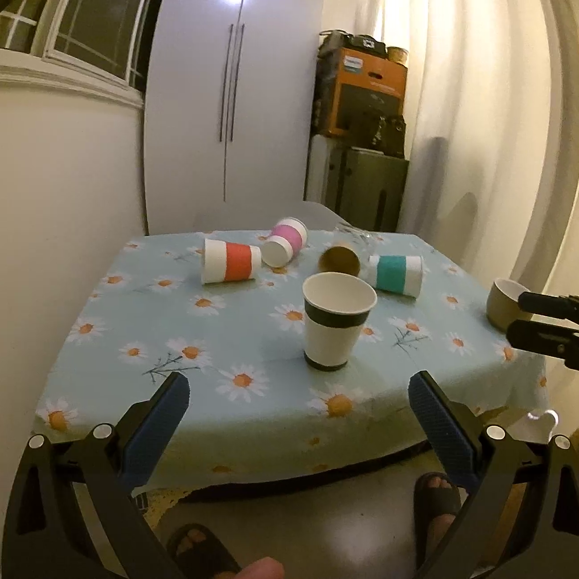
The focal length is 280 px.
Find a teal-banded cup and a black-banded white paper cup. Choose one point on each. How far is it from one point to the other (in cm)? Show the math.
Teal-banded cup: at (397, 274), depth ≈ 42.2 cm
Black-banded white paper cup: at (340, 302), depth ≈ 26.5 cm
Offset in the image plane ≈ 12.3 cm
Depth offset = 42.2 − 26.5 = 15.7 cm
Total distance = √(offset in the image plane² + depth offset²) = √(12.3² + 15.7²) = 19.9 cm
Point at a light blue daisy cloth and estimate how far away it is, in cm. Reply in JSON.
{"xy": [263, 417], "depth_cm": 24.0}
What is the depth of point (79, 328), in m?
0.293
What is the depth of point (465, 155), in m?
0.898
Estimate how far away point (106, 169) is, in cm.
85.2
